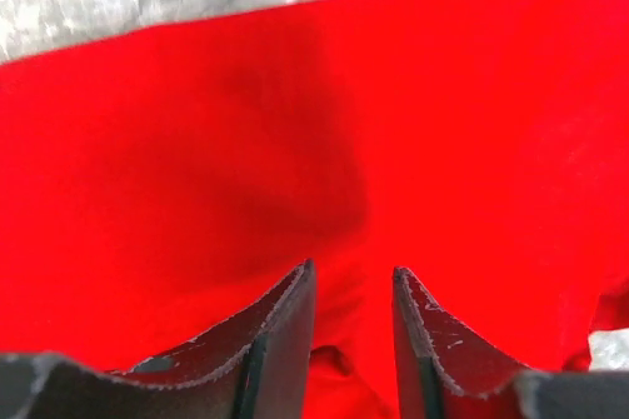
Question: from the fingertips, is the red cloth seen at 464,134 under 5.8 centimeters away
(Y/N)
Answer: N

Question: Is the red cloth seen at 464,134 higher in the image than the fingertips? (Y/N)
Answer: Y

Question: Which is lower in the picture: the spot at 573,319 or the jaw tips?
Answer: the spot at 573,319

